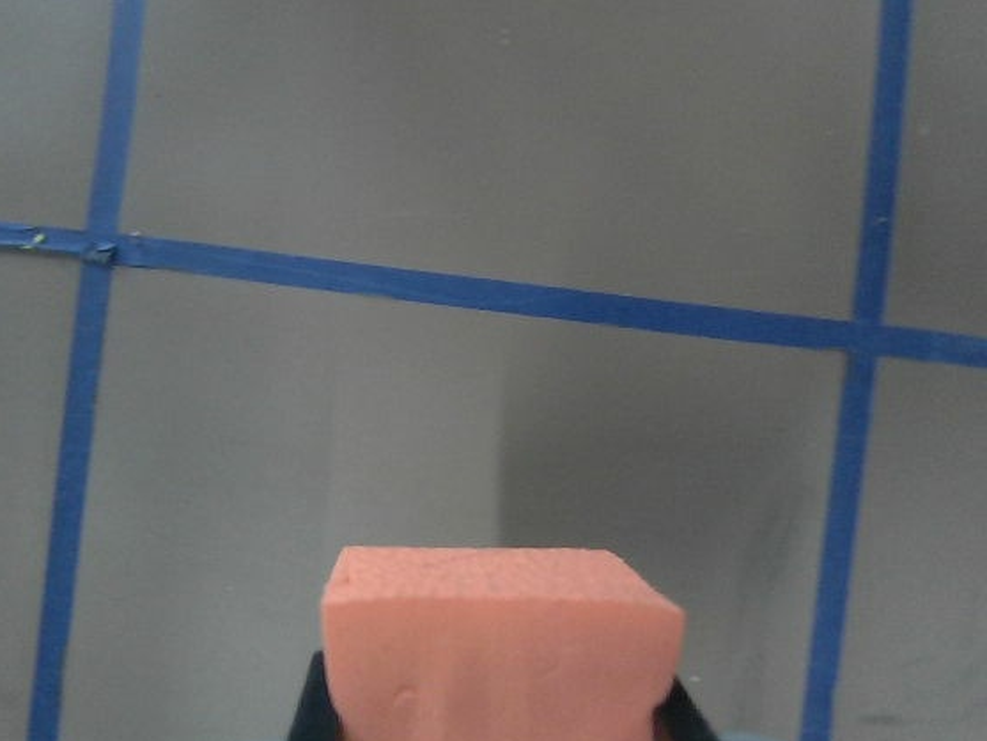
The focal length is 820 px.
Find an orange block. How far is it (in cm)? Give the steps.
Location: (500, 678)
Endpoints: (328, 684), (670, 684)
Span in pixels = 670 - 328 = 342 px
Actual span ~ 5.2 cm
Distance = focal length * actual span / span in pixels = 820 * 5.2 / 342 = 12.5 cm
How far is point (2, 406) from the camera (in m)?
0.264
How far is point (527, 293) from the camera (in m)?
0.261
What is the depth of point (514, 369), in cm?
26.1
